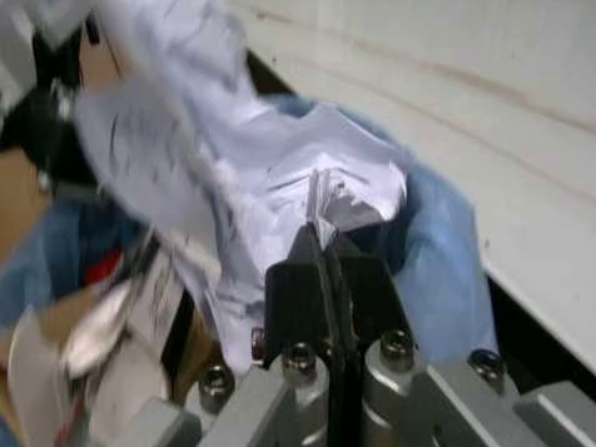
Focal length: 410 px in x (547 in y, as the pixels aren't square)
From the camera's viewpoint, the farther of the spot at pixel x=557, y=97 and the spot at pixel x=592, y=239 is the spot at pixel x=557, y=97.
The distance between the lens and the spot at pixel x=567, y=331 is 240 millimetres.
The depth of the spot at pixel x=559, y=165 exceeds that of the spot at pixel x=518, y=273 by 76 millimetres.
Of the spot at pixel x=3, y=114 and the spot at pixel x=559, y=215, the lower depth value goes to the spot at pixel x=3, y=114.
